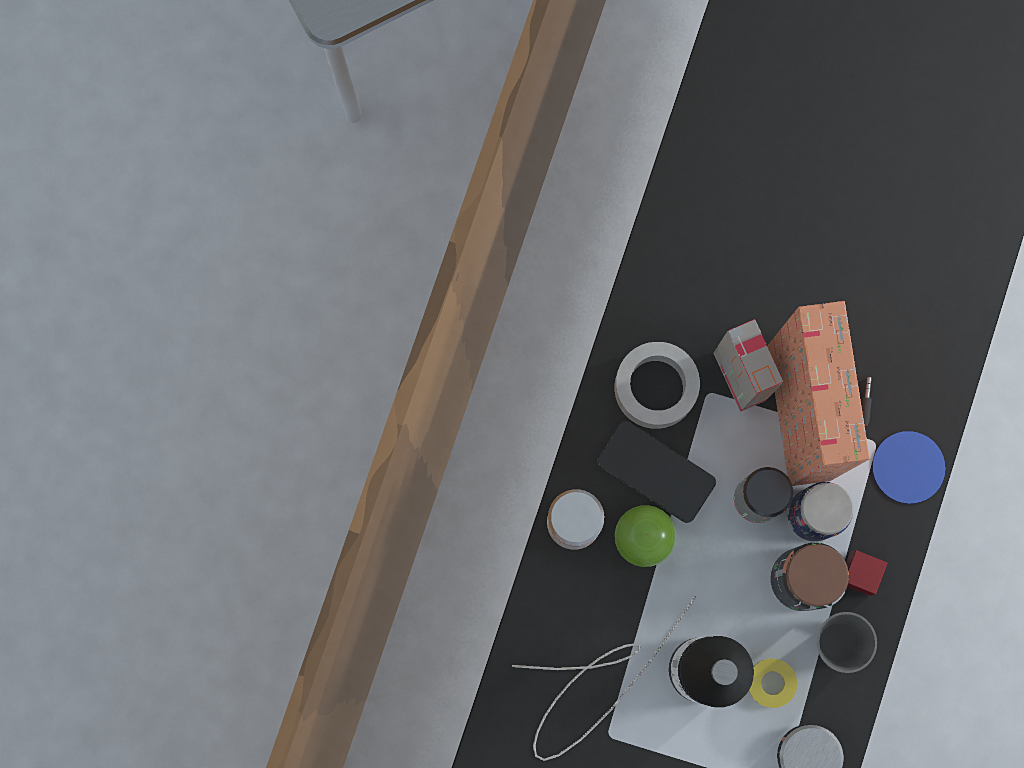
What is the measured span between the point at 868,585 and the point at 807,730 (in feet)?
0.689

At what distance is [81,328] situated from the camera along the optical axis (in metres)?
3.408

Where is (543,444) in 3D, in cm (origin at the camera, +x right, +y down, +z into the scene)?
(5.6, 10.7, 337.5)

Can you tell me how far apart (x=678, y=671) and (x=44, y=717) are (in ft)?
4.469

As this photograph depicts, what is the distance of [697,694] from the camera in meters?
2.356

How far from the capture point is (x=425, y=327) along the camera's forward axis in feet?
7.829

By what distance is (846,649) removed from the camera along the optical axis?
259.9 centimetres

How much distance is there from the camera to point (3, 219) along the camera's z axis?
11.273 feet

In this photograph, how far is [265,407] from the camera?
3386 millimetres

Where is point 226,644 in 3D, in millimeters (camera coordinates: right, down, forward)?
(-496, 453, 3329)

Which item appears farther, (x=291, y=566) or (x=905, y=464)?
(x=291, y=566)

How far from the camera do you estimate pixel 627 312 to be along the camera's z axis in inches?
105.07

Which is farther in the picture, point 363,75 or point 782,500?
point 363,75

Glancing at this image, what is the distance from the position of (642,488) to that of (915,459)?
0.378m

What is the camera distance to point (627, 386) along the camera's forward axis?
8.550 feet

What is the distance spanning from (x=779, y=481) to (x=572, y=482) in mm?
295

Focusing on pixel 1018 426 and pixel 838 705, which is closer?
pixel 838 705
